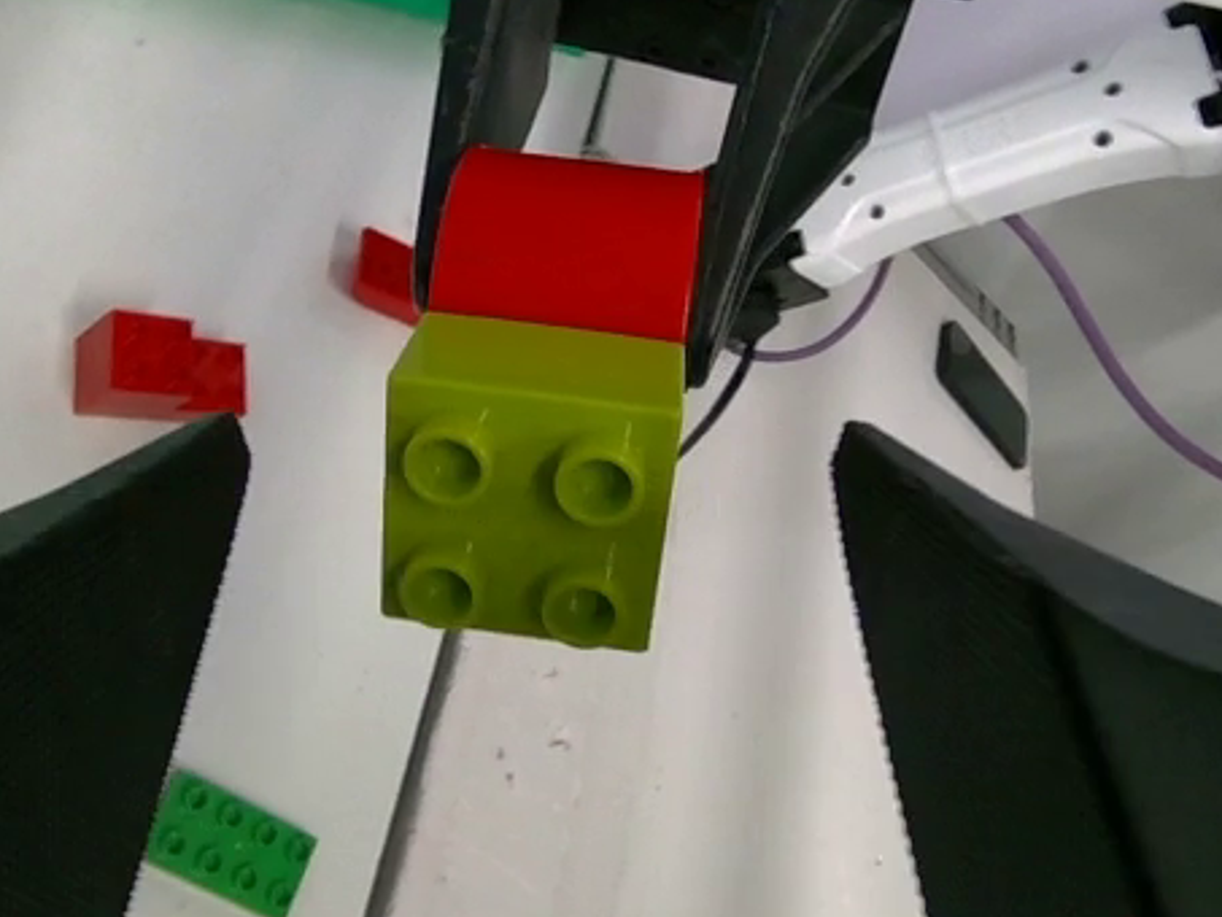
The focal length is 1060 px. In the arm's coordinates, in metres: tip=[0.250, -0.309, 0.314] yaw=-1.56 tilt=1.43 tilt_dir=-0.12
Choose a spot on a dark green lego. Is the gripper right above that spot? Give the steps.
Dark green lego: pixel (217, 842)
Spot straight below the gripper: (534, 436)
Offset right in the picture: about 0.102 m (as if seen from straight overhead; perspective puts the point's pixel left of the landing spot)
Offset up in the picture: about -0.045 m
Picture right, in the arm's axes = (cos(yaw), sin(yaw)) = (cos(-1.56), sin(-1.56)) = (0.011, -1.000)
Picture up, in the arm's axes = (-sin(yaw), cos(yaw)) = (1.000, 0.011)
Move = offset right * picture right + offset up * picture up = 0.102 * (0.011, -1.000) + (-0.045) * (1.000, 0.011) = (-0.044, -0.102) m
New position = tip + move = (0.250, -0.309) + (-0.044, -0.102) = (0.206, -0.411) m
Length of the move = sqrt((-0.044)^2 + (-0.102)^2) = 0.111 m
Lined up (within 0.02 m)? 0.111 >= 0.02, so no
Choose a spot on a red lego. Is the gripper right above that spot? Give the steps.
Red lego: pixel (554, 238)
Spot straight below the gripper: (534, 436)
Offset right in the picture: about -0.018 m
Offset up in the picture: about 0.013 m
Picture right, in the arm's axes = (cos(yaw), sin(yaw)) = (cos(-1.56), sin(-1.56)) = (0.011, -1.000)
Picture up, in the arm's axes = (-sin(yaw), cos(yaw)) = (1.000, 0.011)
Move = offset right * picture right + offset up * picture up = -0.018 * (0.011, -1.000) + 0.013 * (1.000, 0.011) = (0.013, 0.018) m
New position = tip + move = (0.250, -0.309) + (0.013, 0.018) = (0.263, -0.291) m
Length of the move = sqrt(0.013^2 + 0.018^2) = 0.022 m
Lined up (within 0.02 m)? 0.022 >= 0.02, so no
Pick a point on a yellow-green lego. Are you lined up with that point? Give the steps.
Yellow-green lego: pixel (535, 438)
Spot straight below the gripper: (534, 436)
Offset right in the picture: about -0.021 m
Offset up in the picture: about -0.014 m
Picture right, in the arm's axes = (cos(yaw), sin(yaw)) = (cos(-1.56), sin(-1.56)) = (0.011, -1.000)
Picture up, in the arm's axes = (-sin(yaw), cos(yaw)) = (1.000, 0.011)
Move = offset right * picture right + offset up * picture up = -0.021 * (0.011, -1.000) + (-0.014) * (1.000, 0.011) = (-0.014, 0.021) m
New position = tip + move = (0.250, -0.309) + (-0.014, 0.021) = (0.236, -0.288) m
Length of the move = sqrt((-0.014)^2 + 0.021^2) = 0.025 m
Lined up (within 0.02 m)? 0.025 >= 0.02, so no
